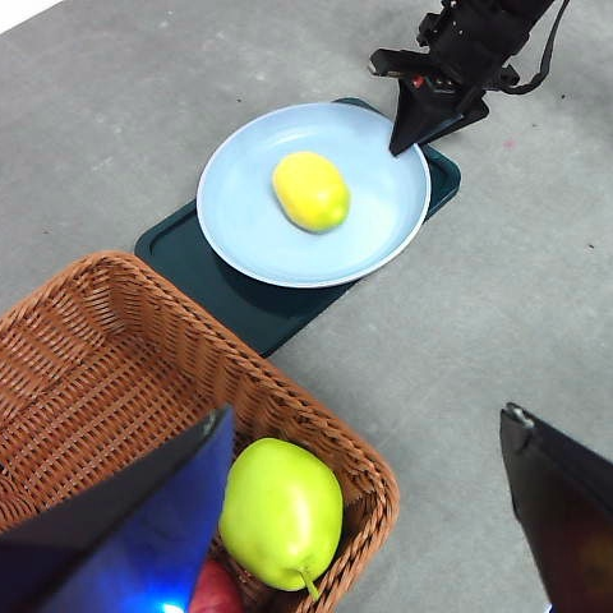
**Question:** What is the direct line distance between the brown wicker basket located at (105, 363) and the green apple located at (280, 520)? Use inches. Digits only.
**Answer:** 8.4

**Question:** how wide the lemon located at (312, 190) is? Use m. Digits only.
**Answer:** 0.055

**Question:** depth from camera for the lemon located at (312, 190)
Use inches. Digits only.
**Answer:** 18.3

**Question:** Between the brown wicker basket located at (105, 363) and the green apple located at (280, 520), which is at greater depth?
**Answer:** brown wicker basket

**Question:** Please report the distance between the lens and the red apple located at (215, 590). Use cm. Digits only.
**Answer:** 31.0

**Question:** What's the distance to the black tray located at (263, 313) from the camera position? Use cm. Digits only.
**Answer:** 46.6

